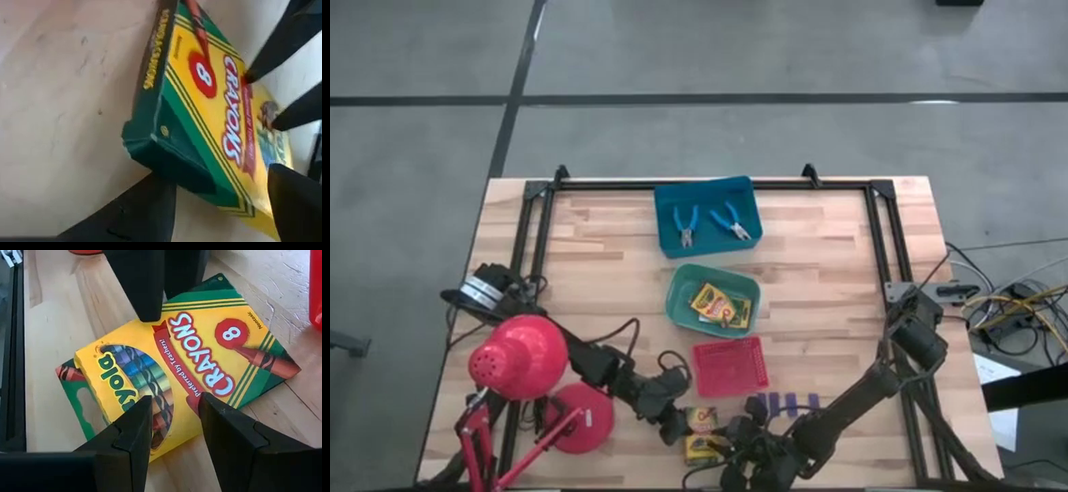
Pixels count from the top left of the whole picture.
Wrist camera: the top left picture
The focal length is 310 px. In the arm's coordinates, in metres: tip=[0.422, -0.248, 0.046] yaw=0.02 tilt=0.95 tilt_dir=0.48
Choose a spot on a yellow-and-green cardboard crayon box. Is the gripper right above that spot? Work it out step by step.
Yellow-and-green cardboard crayon box: at (211, 109)
Spot straight below the gripper: (222, 173)
Offset right in the picture ~ -0.004 m
Offset up in the picture ~ 0.023 m
Picture right, in the arm's axes = (cos(yaw), sin(yaw)) = (cos(0.02), sin(0.02)) = (1.000, 0.020)
Picture up, in the arm's axes = (-sin(yaw), cos(yaw)) = (-0.020, 1.000)
Move = offset right * picture right + offset up * picture up = -0.004 * (1.000, 0.020) + 0.023 * (-0.020, 1.000) = (-0.004, 0.023) m
Goal = tip + move = (0.422, -0.248) + (-0.004, 0.023) = (0.418, -0.225) m
Distance to move = sqrt((-0.004)**2 + 0.023**2) = 0.023 m
Lined up (within 0.02 m)? 0.023 >= 0.02, so no
